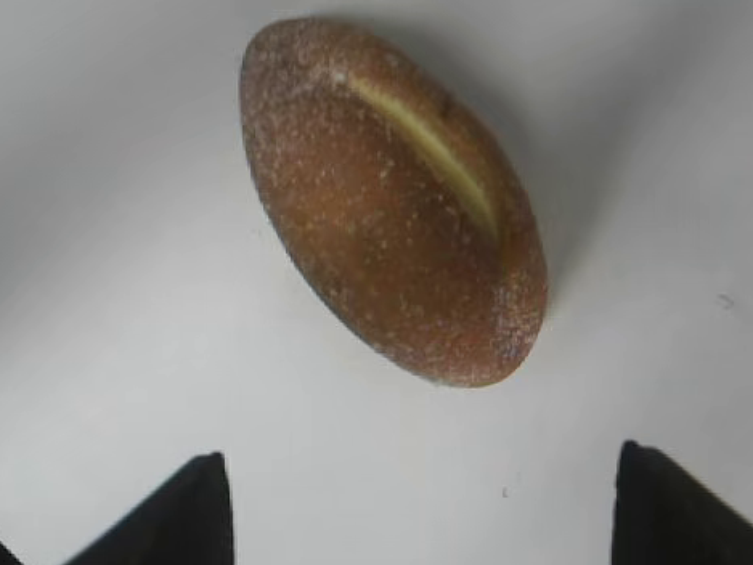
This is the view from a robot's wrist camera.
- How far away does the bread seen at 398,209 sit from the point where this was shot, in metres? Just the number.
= 0.195
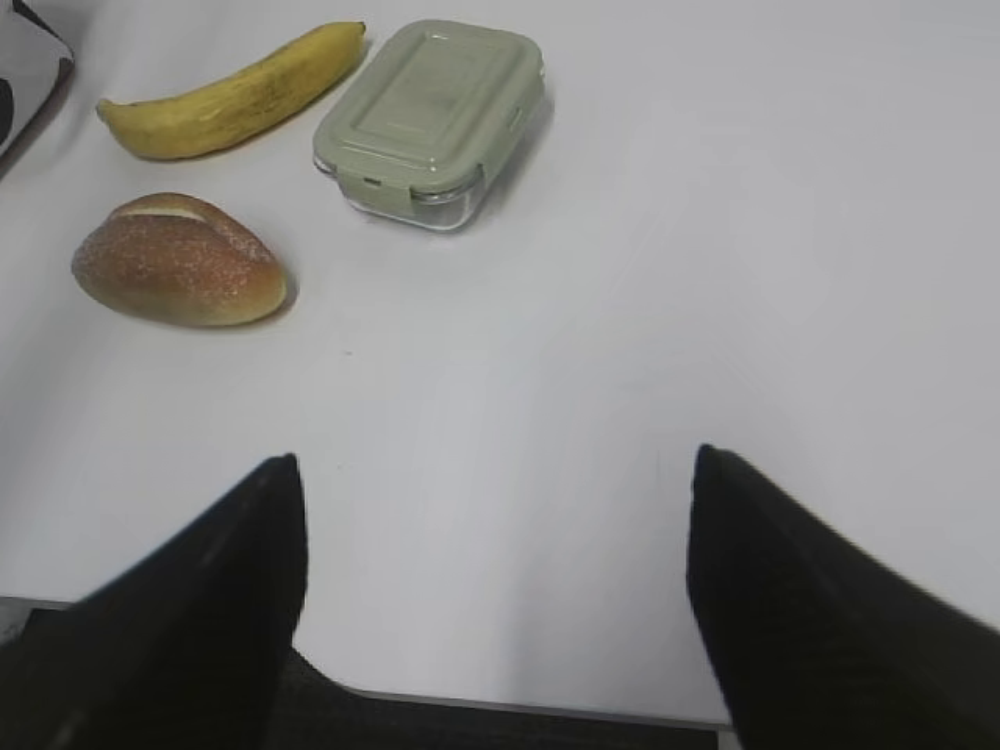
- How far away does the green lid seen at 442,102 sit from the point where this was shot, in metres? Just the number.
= 0.436
